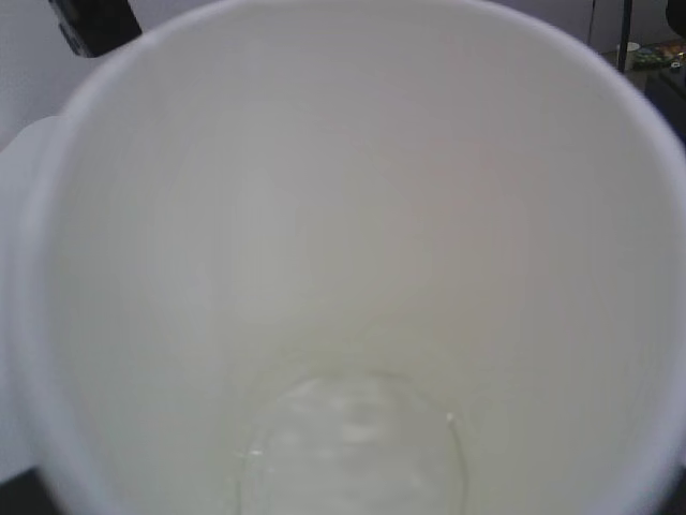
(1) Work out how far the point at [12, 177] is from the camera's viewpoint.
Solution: Relative to the camera, the point at [12, 177] sits at a depth of 51.6 cm.
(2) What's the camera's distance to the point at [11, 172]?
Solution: Measured from the camera, the point at [11, 172] is 52.4 cm away.
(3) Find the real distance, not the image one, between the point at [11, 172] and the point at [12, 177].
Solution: distance from the point at [11, 172] to the point at [12, 177] is roughly 1.1 cm
